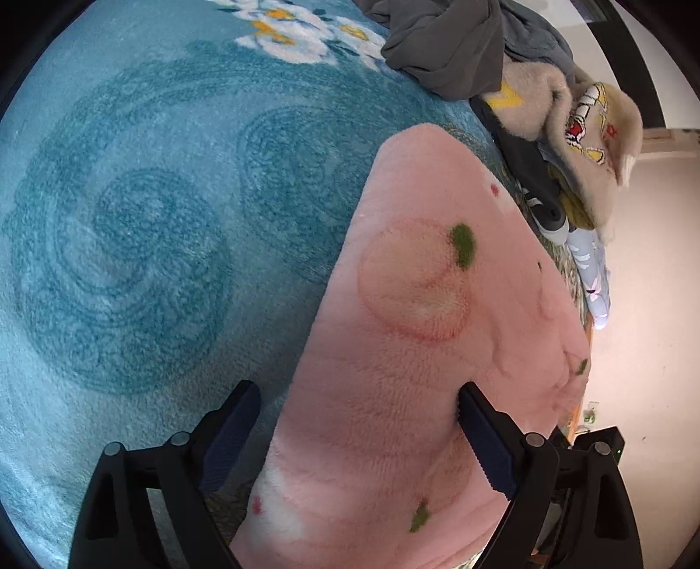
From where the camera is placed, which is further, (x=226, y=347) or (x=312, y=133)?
(x=312, y=133)

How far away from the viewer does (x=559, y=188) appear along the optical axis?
1.003 ft

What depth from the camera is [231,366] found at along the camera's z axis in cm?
10.6

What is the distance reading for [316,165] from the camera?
134 mm

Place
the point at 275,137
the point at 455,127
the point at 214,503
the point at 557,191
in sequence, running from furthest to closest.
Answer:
the point at 557,191, the point at 455,127, the point at 275,137, the point at 214,503

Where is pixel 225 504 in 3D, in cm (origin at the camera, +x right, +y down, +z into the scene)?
(-6.2, 9.6, 9.3)

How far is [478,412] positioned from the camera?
91 mm

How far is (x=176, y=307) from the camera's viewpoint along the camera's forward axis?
0.306 feet

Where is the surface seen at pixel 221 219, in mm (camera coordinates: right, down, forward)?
(-60, -39, 106)

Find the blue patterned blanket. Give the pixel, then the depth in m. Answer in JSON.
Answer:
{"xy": [131, 219], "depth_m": 0.081}

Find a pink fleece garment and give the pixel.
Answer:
(416, 350)

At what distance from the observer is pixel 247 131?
112 mm

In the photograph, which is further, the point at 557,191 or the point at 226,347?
the point at 557,191

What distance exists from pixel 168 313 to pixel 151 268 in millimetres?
20

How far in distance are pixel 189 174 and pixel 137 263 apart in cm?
4.7

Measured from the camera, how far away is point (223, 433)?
0.08 metres

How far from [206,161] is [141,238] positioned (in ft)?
0.16

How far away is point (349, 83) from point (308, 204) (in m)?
0.12

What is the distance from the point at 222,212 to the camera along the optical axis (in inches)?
4.18
